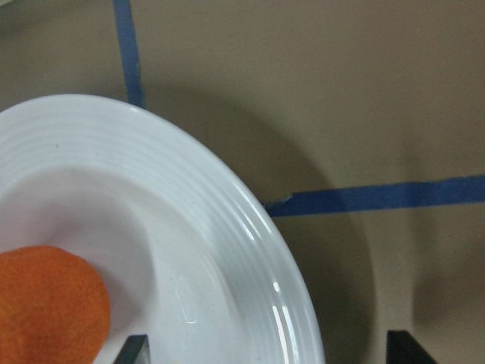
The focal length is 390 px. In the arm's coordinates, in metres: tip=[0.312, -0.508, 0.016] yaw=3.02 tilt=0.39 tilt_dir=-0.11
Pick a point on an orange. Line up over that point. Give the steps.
Orange: at (38, 307)
Going straight down, the gripper lands at: (266, 343)
Error right in the picture ≈ -0.084 m
Error up in the picture ≈ 0.018 m
Picture right, in the arm's axes = (cos(yaw), sin(yaw)) = (cos(3.02), sin(3.02)) = (-0.993, 0.121)
Picture up, in the arm's axes = (-sin(yaw), cos(yaw)) = (-0.121, -0.993)
Move = error right * picture right + error up * picture up = -0.084 * (-0.993, 0.121) + 0.018 * (-0.121, -0.993) = (0.081, -0.028) m
Goal = tip + move = (0.312, -0.508) + (0.081, -0.028) = (0.393, -0.536) m
Length of the move = sqrt(0.081^2 + (-0.028)^2) = 0.086 m
Lined up already (within 0.02 m)? 0.086 >= 0.02, so no
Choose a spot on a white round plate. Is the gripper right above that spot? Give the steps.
White round plate: at (85, 175)
Going straight down, the gripper lands at: (266, 343)
Error right in the picture ≈ -0.082 m
Error up in the picture ≈ 0.071 m
Picture right, in the arm's axes = (cos(yaw), sin(yaw)) = (cos(3.02), sin(3.02)) = (-0.993, 0.121)
Picture up, in the arm's axes = (-sin(yaw), cos(yaw)) = (-0.121, -0.993)
Move = error right * picture right + error up * picture up = -0.082 * (-0.993, 0.121) + 0.071 * (-0.121, -0.993) = (0.073, -0.080) m
Goal = tip + move = (0.312, -0.508) + (0.073, -0.080) = (0.385, -0.588) m
Length of the move = sqrt(0.073^2 + (-0.080)^2) = 0.108 m
Lined up (within 0.02 m)? 0.108 >= 0.02, so no
